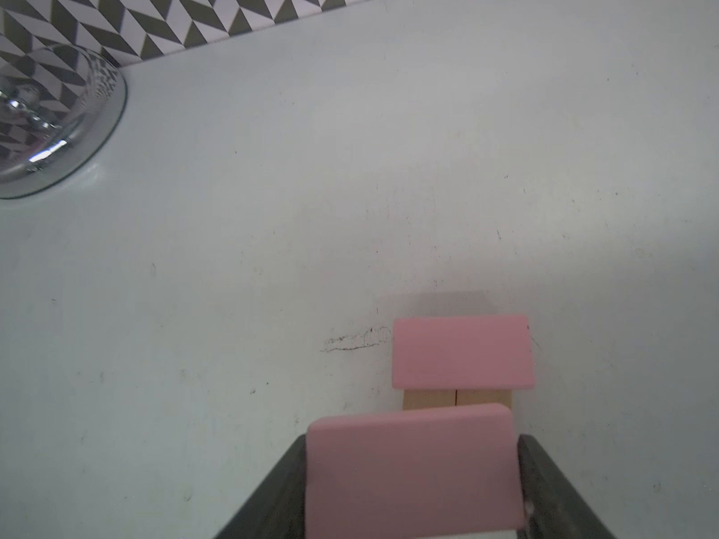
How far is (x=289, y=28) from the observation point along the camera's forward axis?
0.983 ft

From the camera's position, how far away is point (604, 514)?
0.358 ft

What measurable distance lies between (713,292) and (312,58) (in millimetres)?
314

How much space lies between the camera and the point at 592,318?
5.34 inches

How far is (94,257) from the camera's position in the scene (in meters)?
0.25

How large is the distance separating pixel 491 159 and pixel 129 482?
0.882 feet

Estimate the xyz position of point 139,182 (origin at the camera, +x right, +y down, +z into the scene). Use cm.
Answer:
(-17.2, -6.5, 26.7)

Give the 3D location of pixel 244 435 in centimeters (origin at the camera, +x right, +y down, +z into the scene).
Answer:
(-5.9, 8.3, 16.5)

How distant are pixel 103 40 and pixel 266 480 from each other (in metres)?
0.41

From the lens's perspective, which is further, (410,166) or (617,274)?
(410,166)

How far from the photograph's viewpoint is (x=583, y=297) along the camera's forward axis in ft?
0.46

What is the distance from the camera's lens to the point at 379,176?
203mm

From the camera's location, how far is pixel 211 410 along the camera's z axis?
176 millimetres

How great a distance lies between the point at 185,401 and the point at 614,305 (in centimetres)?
23.6

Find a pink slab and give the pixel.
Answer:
[414, 481]

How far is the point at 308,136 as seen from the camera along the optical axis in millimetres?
235

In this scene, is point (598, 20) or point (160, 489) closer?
point (160, 489)

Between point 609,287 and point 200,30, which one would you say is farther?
point 200,30
